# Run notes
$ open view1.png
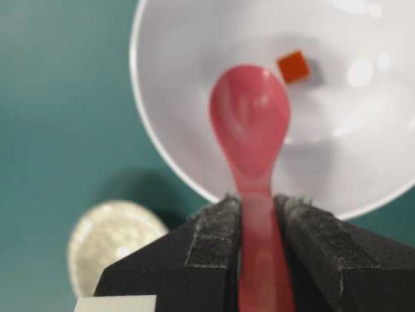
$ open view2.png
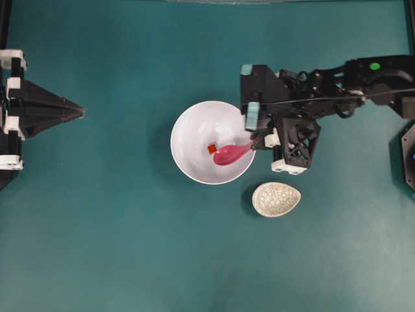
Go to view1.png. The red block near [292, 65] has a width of 1.4 centimetres.
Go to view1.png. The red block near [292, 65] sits 25.6 centimetres from the camera.
